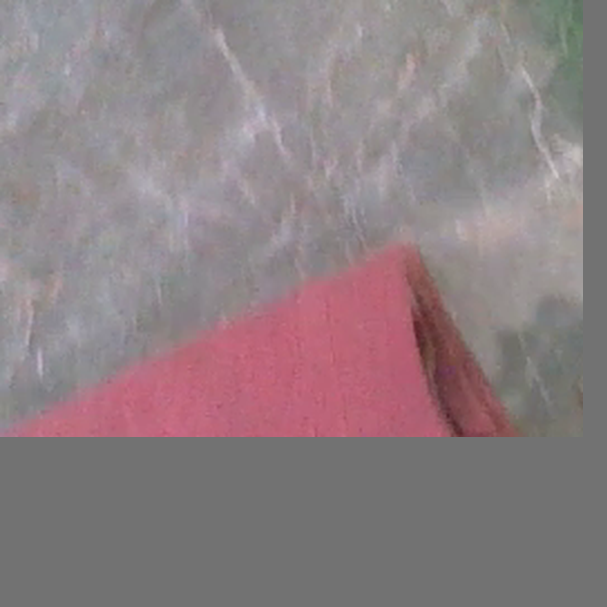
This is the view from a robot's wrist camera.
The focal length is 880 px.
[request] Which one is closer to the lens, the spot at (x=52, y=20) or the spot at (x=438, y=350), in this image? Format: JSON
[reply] {"answer": "spot at (x=438, y=350)"}
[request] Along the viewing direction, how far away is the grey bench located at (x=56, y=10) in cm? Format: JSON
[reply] {"answer_cm": 19.8}
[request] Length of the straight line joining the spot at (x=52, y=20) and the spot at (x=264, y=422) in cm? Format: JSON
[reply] {"answer_cm": 10.0}
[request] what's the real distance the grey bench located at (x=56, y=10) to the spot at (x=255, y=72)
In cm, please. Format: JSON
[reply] {"answer_cm": 4.7}
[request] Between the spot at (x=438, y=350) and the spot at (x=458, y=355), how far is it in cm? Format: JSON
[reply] {"answer_cm": 0.4}
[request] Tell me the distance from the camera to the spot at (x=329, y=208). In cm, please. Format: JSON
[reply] {"answer_cm": 17.2}
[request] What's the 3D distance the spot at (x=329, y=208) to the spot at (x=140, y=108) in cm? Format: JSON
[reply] {"answer_cm": 4.6}
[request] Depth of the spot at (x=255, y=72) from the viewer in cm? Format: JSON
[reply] {"answer_cm": 18.2}
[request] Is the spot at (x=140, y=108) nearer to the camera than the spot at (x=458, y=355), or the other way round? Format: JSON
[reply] {"answer": "spot at (x=458, y=355)"}
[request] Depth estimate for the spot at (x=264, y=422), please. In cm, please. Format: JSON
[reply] {"answer_cm": 15.1}
